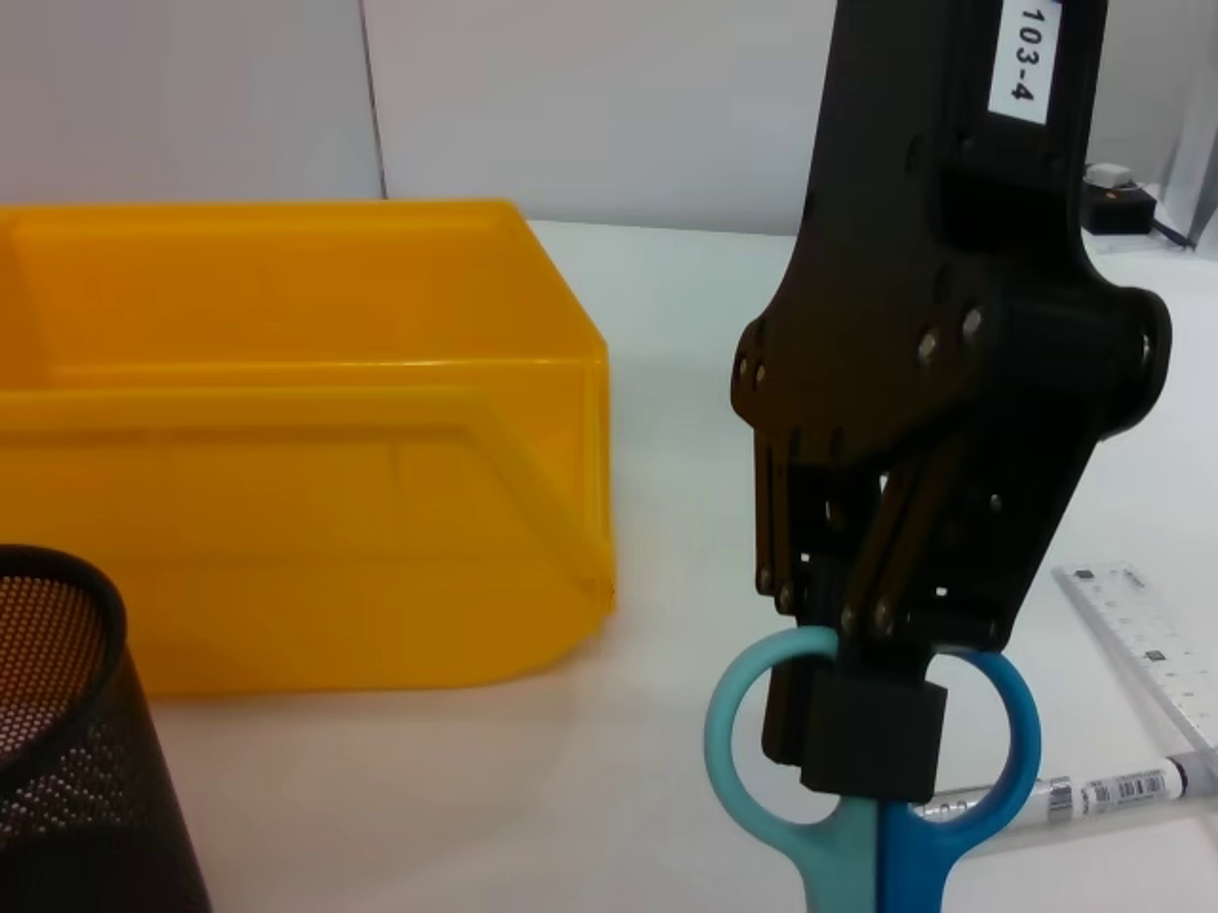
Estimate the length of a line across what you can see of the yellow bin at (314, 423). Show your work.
Real size ~ 16.9 cm
Edges: (302, 206), (308, 689)
Size in the image = sqrt((308 - 302)**2 + (689 - 206)**2) = 483 px
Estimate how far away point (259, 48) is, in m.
0.688
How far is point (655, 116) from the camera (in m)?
0.693
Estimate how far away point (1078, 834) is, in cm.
32.7
